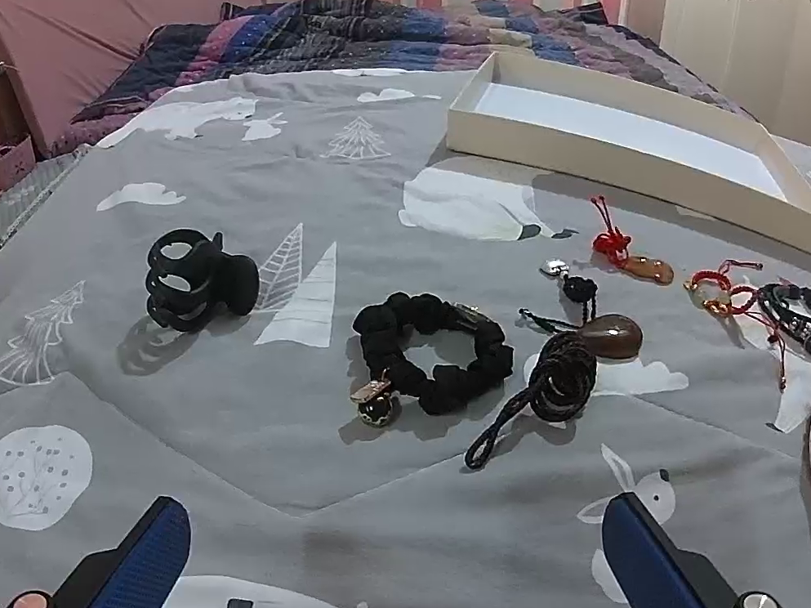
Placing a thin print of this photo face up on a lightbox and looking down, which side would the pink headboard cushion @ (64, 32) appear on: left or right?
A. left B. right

A

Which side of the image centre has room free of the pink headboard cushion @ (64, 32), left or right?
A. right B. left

A

